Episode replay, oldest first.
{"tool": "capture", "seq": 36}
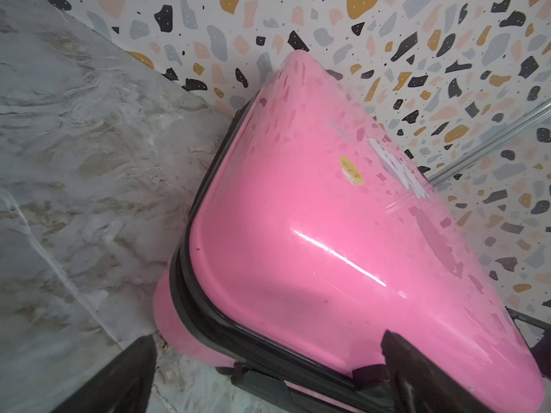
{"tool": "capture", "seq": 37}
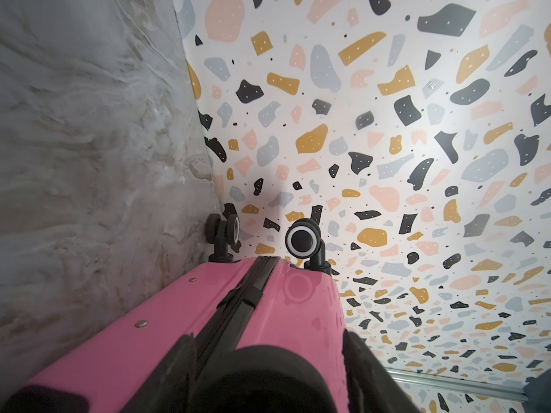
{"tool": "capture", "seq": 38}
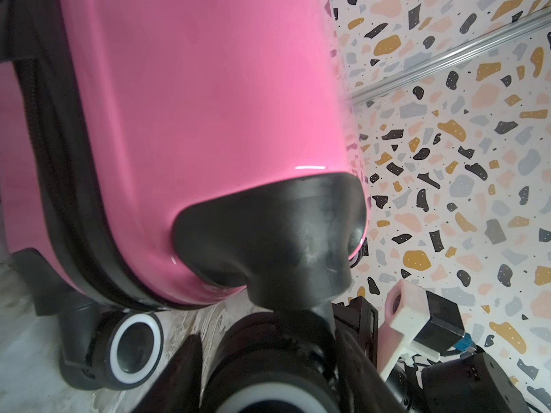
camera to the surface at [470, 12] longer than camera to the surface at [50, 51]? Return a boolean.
True

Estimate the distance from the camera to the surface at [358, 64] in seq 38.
25.9 in

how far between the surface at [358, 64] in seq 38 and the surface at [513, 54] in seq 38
15.3 in

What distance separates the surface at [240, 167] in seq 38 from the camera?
2.5 in

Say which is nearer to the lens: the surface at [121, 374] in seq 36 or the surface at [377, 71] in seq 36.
The surface at [121, 374] in seq 36

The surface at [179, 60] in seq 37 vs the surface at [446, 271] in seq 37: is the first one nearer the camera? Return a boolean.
True

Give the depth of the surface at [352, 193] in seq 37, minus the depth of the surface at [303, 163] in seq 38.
15.3 in

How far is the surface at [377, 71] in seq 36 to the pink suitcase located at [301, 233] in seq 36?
23.0 in

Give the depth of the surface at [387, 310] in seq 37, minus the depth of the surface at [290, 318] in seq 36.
19.4 in

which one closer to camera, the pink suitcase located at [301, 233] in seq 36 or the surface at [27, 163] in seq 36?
The pink suitcase located at [301, 233] in seq 36

